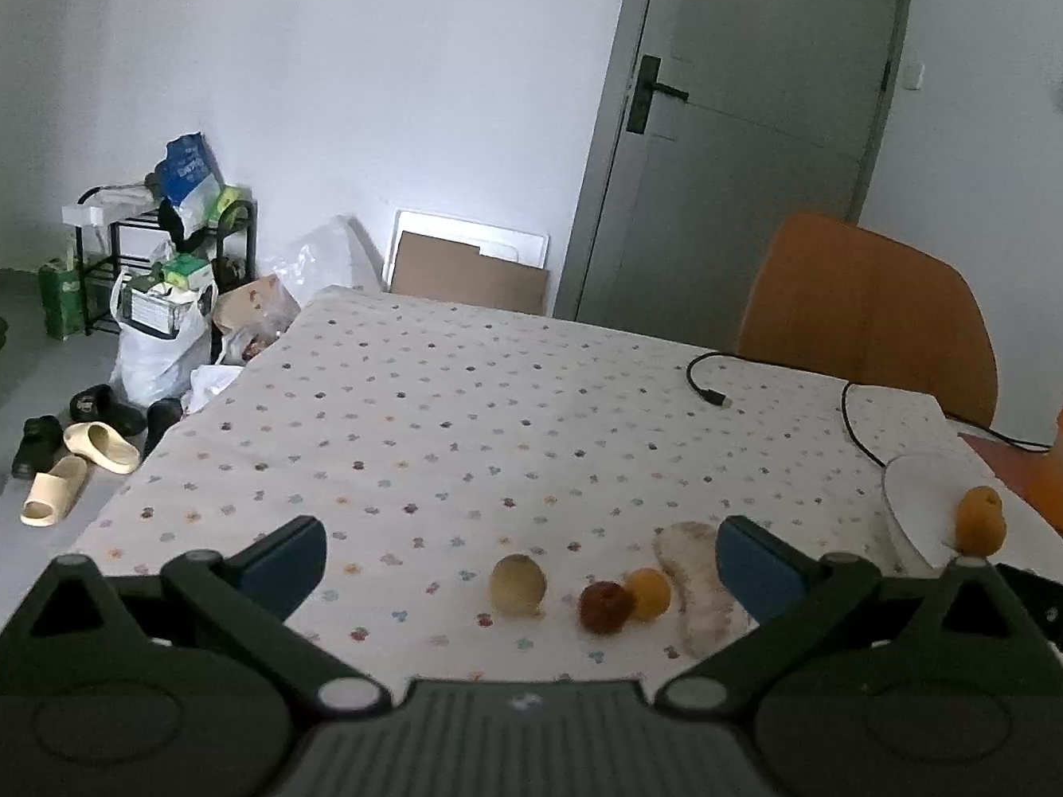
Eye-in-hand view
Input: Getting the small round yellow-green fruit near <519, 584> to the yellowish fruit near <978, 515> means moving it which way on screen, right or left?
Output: Right.
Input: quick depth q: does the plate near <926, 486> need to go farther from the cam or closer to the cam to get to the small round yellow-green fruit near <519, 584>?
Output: Closer.
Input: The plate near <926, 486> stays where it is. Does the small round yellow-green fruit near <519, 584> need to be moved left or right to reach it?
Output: Right.
